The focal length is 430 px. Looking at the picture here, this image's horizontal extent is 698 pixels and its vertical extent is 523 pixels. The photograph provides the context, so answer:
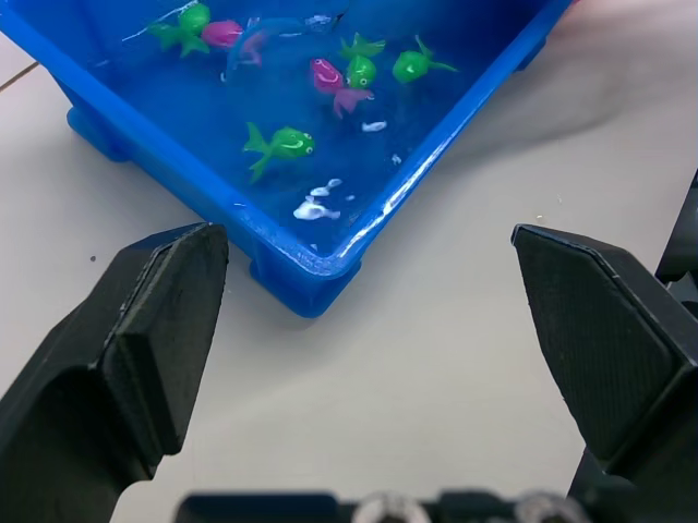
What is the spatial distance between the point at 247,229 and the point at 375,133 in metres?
0.124

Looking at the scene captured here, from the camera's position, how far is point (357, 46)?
0.887 feet

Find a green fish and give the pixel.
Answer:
(281, 142)

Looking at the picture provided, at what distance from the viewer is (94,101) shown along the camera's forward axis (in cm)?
17.3

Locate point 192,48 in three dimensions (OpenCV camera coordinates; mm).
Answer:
(-93, -126, 255)

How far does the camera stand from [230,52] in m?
0.260

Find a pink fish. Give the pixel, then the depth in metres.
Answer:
(327, 76), 0.251 metres

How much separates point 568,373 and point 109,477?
0.078 m

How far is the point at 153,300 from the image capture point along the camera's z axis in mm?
62

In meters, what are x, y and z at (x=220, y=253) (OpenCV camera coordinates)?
(-0.028, -0.001, 0.096)

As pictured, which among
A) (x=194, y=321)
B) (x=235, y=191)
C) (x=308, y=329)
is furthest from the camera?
(x=308, y=329)

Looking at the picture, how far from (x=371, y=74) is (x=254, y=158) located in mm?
87

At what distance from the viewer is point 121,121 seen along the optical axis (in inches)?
6.73

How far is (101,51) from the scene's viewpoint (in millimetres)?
228

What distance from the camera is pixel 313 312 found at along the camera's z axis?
8.47 inches

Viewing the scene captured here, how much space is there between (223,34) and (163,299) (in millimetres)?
242

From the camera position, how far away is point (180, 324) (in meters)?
0.070

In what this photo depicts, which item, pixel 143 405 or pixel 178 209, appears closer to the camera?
pixel 143 405

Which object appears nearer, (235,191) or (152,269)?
(152,269)
